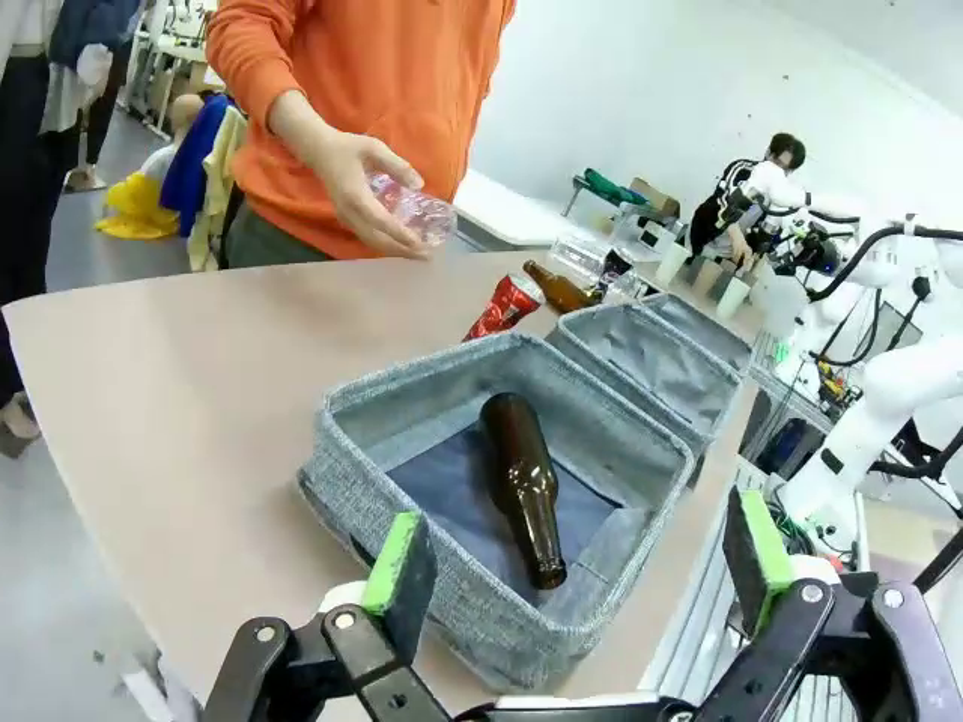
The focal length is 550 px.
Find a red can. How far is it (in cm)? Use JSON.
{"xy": [516, 297], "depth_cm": 57.3}
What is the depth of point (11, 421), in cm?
108.2
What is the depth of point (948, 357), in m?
0.68
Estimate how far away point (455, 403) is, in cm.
51.5
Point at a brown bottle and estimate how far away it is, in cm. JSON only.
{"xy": [522, 489], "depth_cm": 40.9}
